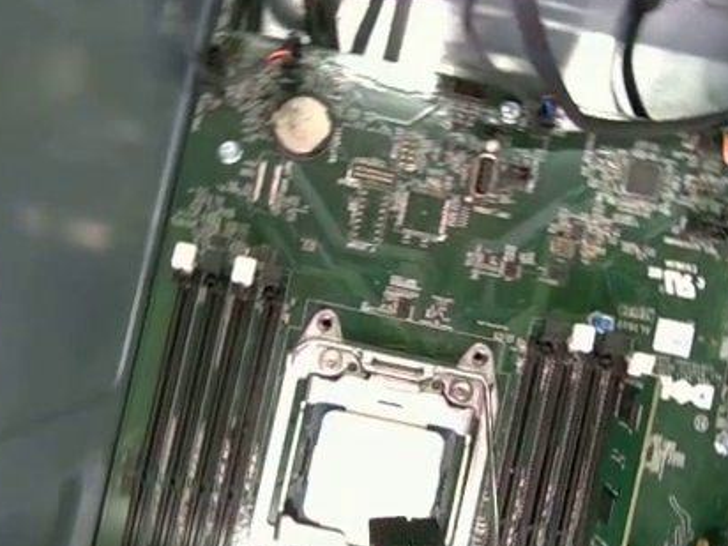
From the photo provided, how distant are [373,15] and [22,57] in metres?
0.156

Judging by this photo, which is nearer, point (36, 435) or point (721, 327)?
point (36, 435)

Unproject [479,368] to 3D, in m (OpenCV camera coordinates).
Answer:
(0.041, 0.033, 0.247)

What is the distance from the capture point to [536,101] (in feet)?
0.824

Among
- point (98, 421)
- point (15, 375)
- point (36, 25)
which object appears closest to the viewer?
point (36, 25)

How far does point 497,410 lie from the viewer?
0.246 meters

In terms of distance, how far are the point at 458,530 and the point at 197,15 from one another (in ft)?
0.657

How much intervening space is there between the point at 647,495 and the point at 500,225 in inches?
4.29

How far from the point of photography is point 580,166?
250 millimetres

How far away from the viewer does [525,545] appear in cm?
24.4

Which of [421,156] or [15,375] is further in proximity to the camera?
[421,156]

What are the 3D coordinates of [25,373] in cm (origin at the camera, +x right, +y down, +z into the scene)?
(-8.4, 2.5, 17.3)

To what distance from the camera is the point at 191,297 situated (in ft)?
0.805

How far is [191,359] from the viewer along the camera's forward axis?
24.7cm

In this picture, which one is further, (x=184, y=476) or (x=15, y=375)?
(x=184, y=476)

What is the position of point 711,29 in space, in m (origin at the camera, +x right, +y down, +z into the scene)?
(0.133, -0.093, 0.265)

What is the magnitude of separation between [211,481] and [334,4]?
0.180 metres

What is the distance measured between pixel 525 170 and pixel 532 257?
0.101 feet

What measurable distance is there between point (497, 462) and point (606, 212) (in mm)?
96

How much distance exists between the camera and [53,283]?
17.8cm

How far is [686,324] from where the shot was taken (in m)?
0.248

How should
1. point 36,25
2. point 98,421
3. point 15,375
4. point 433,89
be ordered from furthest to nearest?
point 433,89 > point 98,421 > point 15,375 > point 36,25

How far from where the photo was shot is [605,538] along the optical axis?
0.741ft
